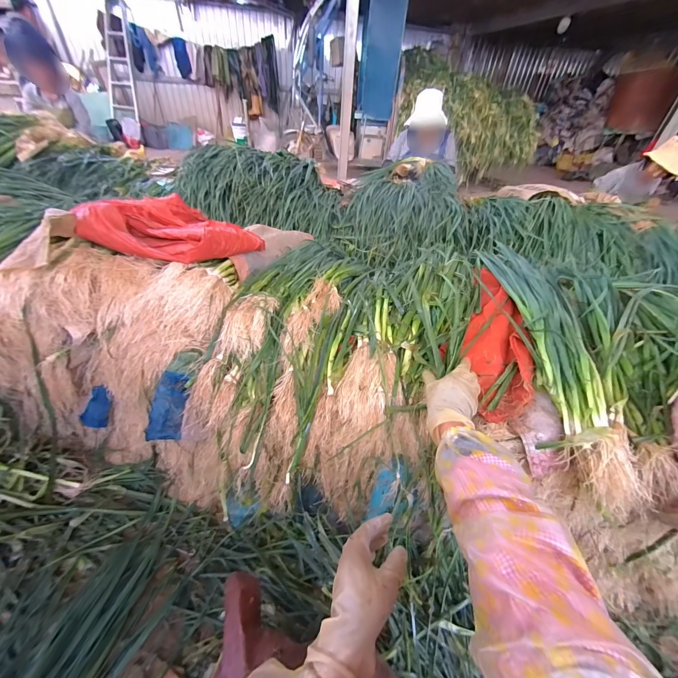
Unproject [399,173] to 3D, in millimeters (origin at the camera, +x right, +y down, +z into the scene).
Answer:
(430, -1187, 2120)

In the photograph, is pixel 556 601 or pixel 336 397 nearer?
pixel 556 601

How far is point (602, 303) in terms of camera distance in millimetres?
688

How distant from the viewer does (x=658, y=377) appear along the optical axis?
1.935 feet

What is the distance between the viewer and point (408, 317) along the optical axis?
0.682 meters

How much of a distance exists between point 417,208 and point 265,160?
820 mm

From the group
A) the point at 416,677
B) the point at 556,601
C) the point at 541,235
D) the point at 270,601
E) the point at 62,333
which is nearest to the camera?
the point at 556,601

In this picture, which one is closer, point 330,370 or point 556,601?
point 556,601

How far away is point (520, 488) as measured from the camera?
1.168 ft

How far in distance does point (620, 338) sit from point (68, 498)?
1373 mm

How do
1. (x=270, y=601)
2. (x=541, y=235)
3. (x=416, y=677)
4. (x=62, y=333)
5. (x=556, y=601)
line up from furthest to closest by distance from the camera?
(x=541, y=235)
(x=62, y=333)
(x=270, y=601)
(x=416, y=677)
(x=556, y=601)

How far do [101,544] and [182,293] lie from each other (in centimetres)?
67.6

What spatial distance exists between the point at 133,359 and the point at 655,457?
3.448ft

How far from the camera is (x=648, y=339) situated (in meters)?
0.647

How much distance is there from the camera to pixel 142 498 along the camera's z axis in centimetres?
84.4

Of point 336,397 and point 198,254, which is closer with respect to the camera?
point 336,397

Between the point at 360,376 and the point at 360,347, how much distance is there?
74mm

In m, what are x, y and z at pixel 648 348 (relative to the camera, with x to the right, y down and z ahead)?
(0.662, 0.020, 0.633)

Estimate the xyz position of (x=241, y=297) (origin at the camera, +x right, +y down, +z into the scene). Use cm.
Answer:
(-24.9, -10.6, 75.9)

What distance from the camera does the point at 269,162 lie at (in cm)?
152.9

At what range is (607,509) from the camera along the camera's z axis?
462 mm

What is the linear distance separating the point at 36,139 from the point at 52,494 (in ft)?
7.533

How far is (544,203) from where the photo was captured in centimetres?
143.4
